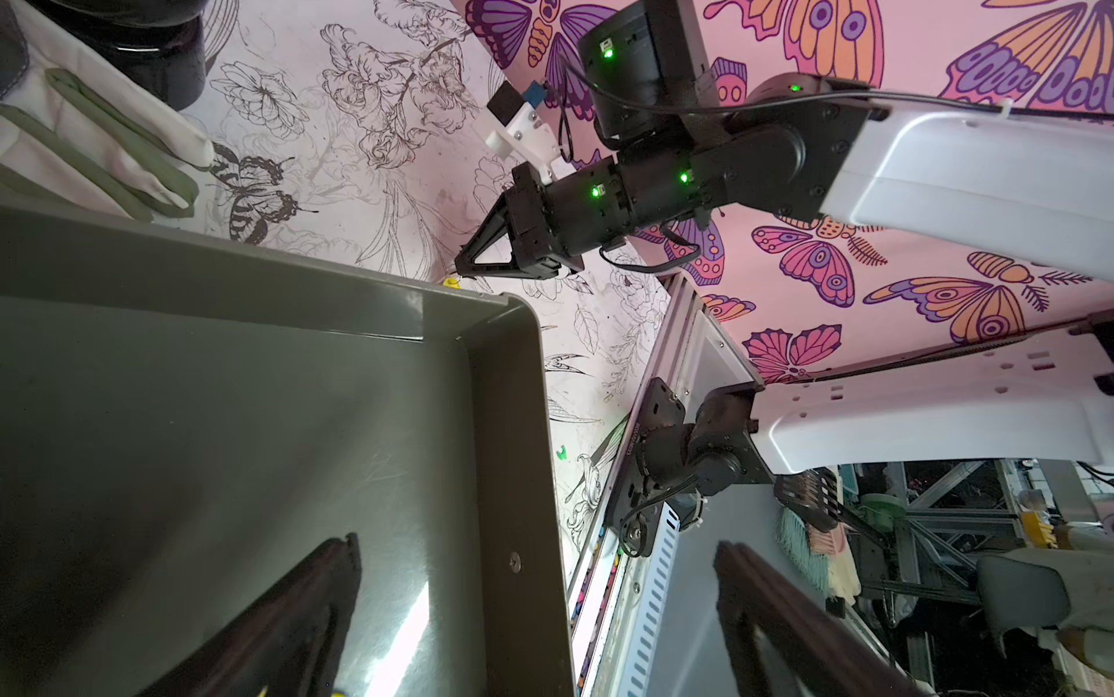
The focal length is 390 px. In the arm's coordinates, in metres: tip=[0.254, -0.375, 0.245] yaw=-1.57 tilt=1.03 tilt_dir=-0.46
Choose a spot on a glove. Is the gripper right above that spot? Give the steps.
Glove: pixel (87, 132)
Spot straight below the gripper: (411, 546)
Gap right in the image ≈ -0.177 m
Gap up in the image ≈ 0.202 m
Image right, in the arm's axes = (cos(yaw), sin(yaw)) = (cos(-1.57), sin(-1.57)) = (0.001, -1.000)
Image up, in the arm's axes = (-sin(yaw), cos(yaw)) = (1.000, 0.001)
Move = gap right × image right + gap up × image up = -0.177 × (0.001, -1.000) + 0.202 × (1.000, 0.001) = (0.202, 0.177) m
Target = tip + move = (0.254, -0.375) + (0.202, 0.177) = (0.456, -0.198) m
Length of the move = √(0.202² + 0.177²) = 0.269 m
Lined up (within 0.02 m)? 0.269 ≥ 0.02, so no
